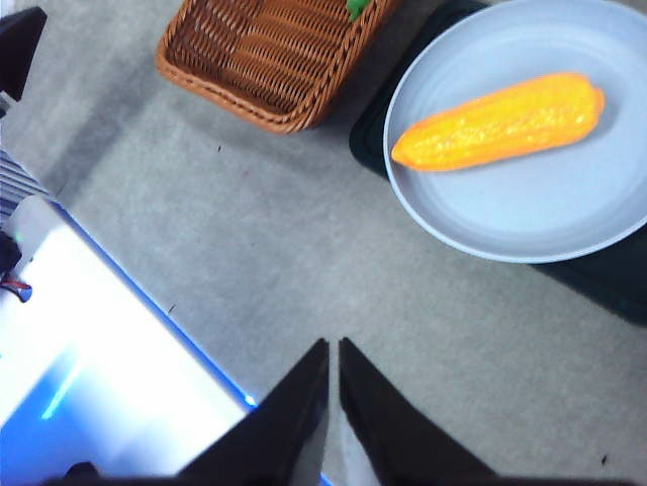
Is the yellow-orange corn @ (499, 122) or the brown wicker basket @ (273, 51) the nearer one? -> The yellow-orange corn is nearer the lens.
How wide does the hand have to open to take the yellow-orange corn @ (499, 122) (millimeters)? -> Close to 44 mm.
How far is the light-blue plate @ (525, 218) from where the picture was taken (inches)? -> The depth is 12.5 in.
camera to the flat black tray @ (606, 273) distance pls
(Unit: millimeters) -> Depth: 294 mm.
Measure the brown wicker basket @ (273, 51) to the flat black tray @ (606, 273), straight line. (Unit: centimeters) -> Roughly 34.6 cm in a straight line.
